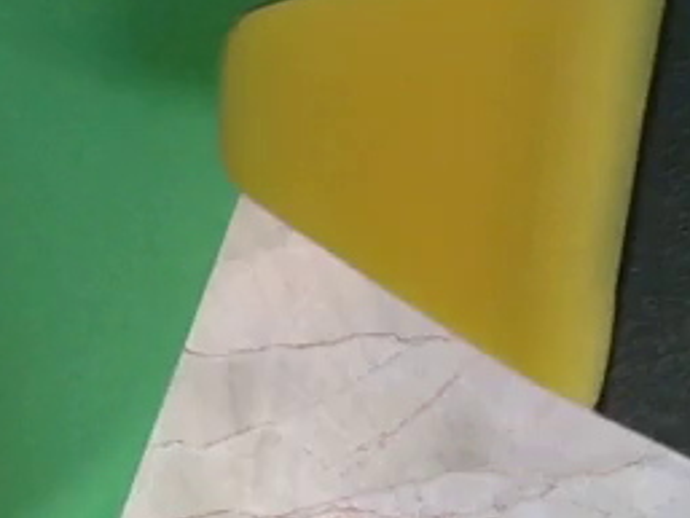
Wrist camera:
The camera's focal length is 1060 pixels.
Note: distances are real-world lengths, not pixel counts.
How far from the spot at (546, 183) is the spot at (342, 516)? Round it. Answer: The distance of the spot at (342, 516) from the spot at (546, 183) is about 10 centimetres.
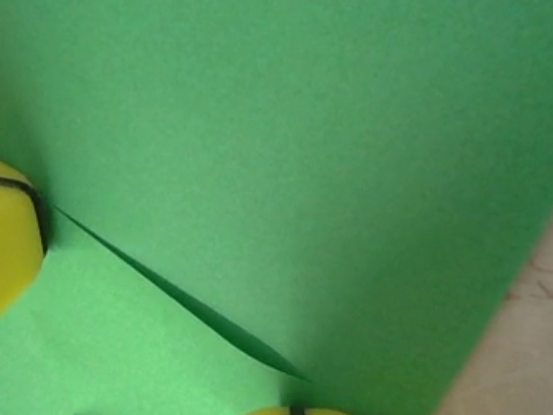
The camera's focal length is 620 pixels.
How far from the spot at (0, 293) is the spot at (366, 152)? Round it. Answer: The distance of the spot at (366, 152) from the spot at (0, 293) is about 6 centimetres.
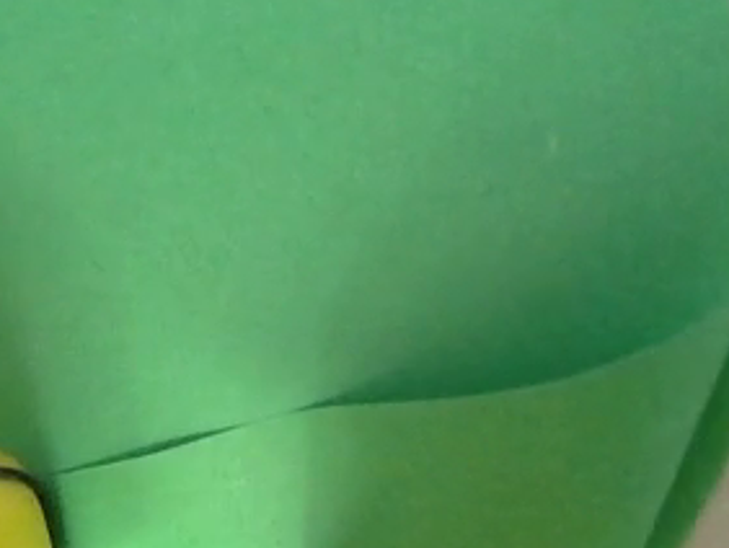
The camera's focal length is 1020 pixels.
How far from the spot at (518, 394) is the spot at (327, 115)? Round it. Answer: The distance of the spot at (327, 115) from the spot at (518, 394) is about 2 centimetres.
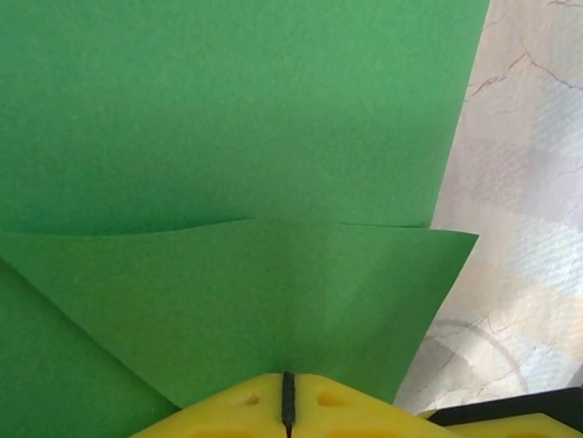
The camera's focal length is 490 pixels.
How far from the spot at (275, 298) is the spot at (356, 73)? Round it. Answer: The distance of the spot at (356, 73) from the spot at (275, 298) is about 4 centimetres.
